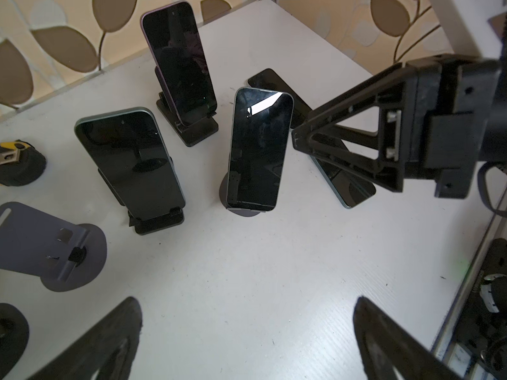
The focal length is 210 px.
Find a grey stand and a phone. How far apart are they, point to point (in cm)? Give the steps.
Grey stand: pixel (25, 241), depth ≈ 22.2 cm
Phone: pixel (168, 24), depth ≈ 27.2 cm
Gap across the image ≈ 27.9 cm
Depth gap = 27.2 - 22.2 = 5.0 cm
Distance = sqrt(gap across the image^2 + depth gap^2) = sqrt(27.9^2 + 5.0^2) = 28.3 cm
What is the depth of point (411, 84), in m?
0.109
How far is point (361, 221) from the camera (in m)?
0.362
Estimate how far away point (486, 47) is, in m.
0.108
